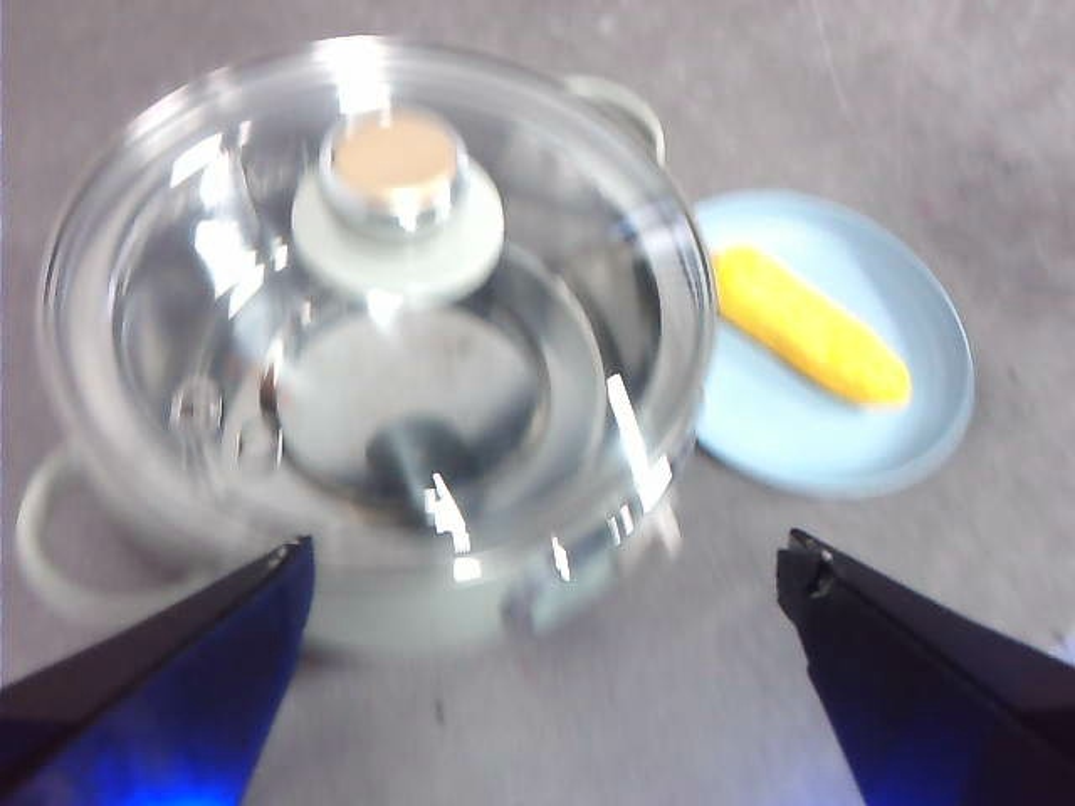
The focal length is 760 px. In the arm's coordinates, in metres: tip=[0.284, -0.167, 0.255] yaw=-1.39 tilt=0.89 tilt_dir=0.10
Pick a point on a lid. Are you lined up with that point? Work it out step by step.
Lid: at (378, 301)
Where the gripper would land if lowered vertically: (495, 738)
Gap right in the image: about -0.049 m
Gap up in the image: about 0.116 m
Image right, in the arm's axes = (cos(yaw), sin(yaw)) = (cos(-1.39), sin(-1.39)) = (0.180, -0.984)
Image up, in the arm's axes = (-sin(yaw), cos(yaw)) = (0.984, 0.180)
Move = gap right * image right + gap up * image up = -0.049 * (0.180, -0.984) + 0.116 * (0.984, 0.180) = (0.105, 0.069) m
New position = tip + move = (0.284, -0.167) + (0.105, 0.069) = (0.389, -0.098) m
Length of the move = sqrt(0.105^2 + 0.069^2) = 0.126 m
Lined up (within 0.02 m)? 0.126 >= 0.02, so no
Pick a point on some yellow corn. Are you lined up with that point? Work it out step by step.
Yellow corn: at (766, 301)
Where the gripper would land if lowered vertically: (495, 738)
Gap right in the image: about 0.146 m
Gap up in the image: about 0.223 m
Image right, in the arm's axes = (cos(yaw), sin(yaw)) = (cos(-1.39), sin(-1.39)) = (0.180, -0.984)
Image up, in the arm's axes = (-sin(yaw), cos(yaw)) = (0.984, 0.180)
Move = gap right * image right + gap up * image up = 0.146 * (0.180, -0.984) + 0.223 * (0.984, 0.180) = (0.246, -0.104) m
New position = tip + move = (0.284, -0.167) + (0.246, -0.104) = (0.530, -0.271) m
Length of the move = sqrt(0.246^2 + (-0.104)^2) = 0.267 m
Lined up (within 0.02 m)? 0.267 >= 0.02, so no
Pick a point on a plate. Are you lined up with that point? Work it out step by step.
Plate: at (770, 423)
Where the gripper would land if lowered vertically: (495, 738)
Gap right in the image: about 0.150 m
Gap up in the image: about 0.163 m
Image right, in the arm's axes = (cos(yaw), sin(yaw)) = (cos(-1.39), sin(-1.39)) = (0.180, -0.984)
Image up, in the arm's axes = (-sin(yaw), cos(yaw)) = (0.984, 0.180)
Move = gap right * image right + gap up * image up = 0.150 * (0.180, -0.984) + 0.163 * (0.984, 0.180) = (0.187, -0.118) m
New position = tip + move = (0.284, -0.167) + (0.187, -0.118) = (0.471, -0.285) m
Length of the move = sqrt(0.187^2 + (-0.118)^2) = 0.221 m
Lined up (within 0.02 m)? 0.221 >= 0.02, so no
